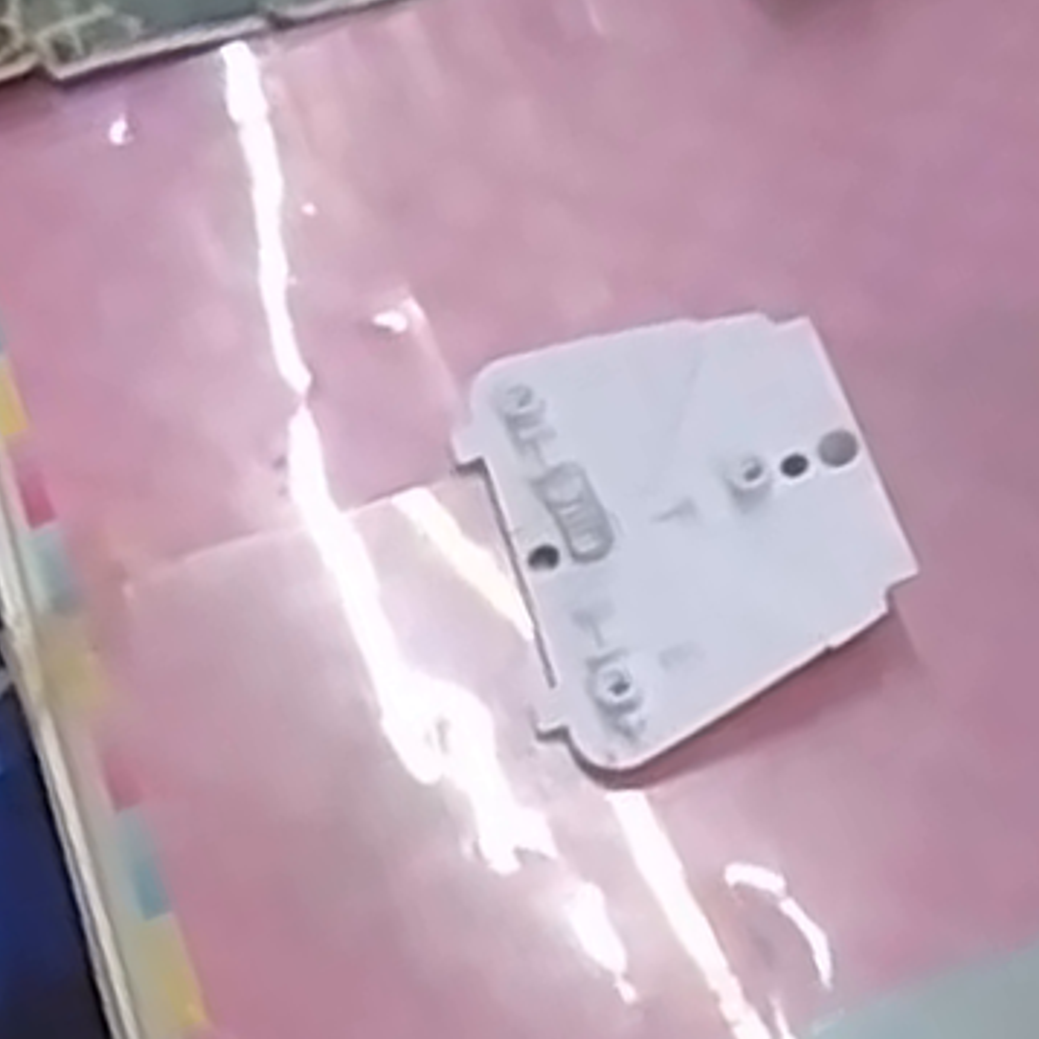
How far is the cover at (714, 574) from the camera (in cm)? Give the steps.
Edge pixels: (536, 349), (653, 767)
Real size ≈ 7.7 cm
Size in the image = √((653 - 536)² + (767 - 349)²) = 434 px
Focal length ≈ 2050 px
Depth = focal length · real size / size in the image = 2050 · 7.7 / 434 = 36.4 cm
